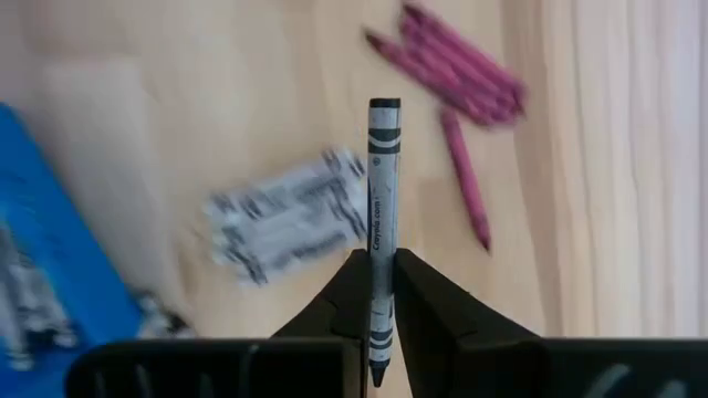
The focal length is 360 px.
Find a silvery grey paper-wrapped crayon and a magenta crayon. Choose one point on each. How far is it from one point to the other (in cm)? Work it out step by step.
Silvery grey paper-wrapped crayon: at (291, 219), depth ≈ 19.2 cm
Magenta crayon: at (448, 119), depth ≈ 20.6 cm
Gap across the image ≈ 10.5 cm
Depth gap = 20.6 - 19.2 = 1.4 cm
Total distance = √(gap across the image² + depth gap²) = √(10.5² + 1.4²) = 10.6 cm
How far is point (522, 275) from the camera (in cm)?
23.2
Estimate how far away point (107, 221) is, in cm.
18.2
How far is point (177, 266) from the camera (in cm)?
19.1
